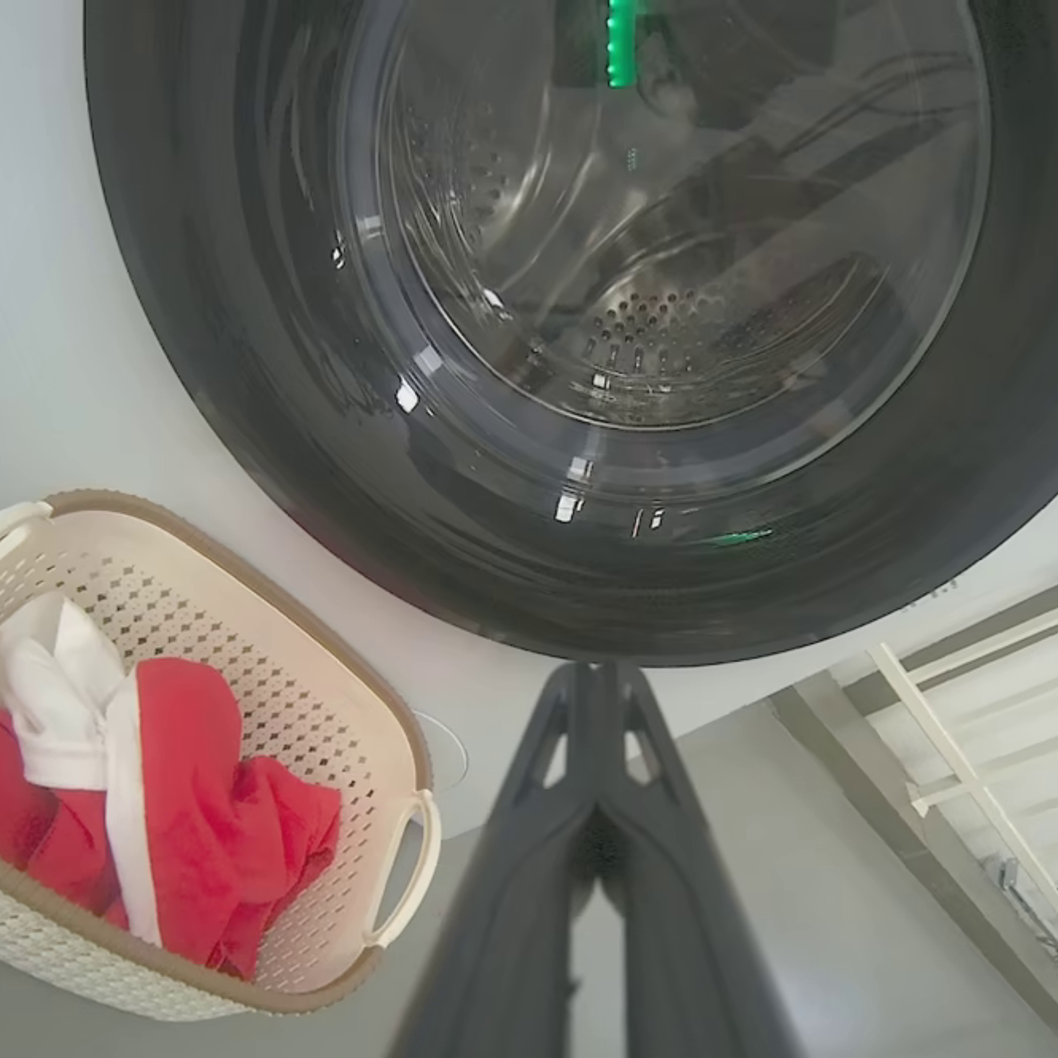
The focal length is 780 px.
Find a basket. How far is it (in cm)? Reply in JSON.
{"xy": [172, 594], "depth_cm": 49.7}
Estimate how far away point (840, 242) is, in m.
0.38
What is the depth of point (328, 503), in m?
0.44
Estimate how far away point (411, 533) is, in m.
0.44
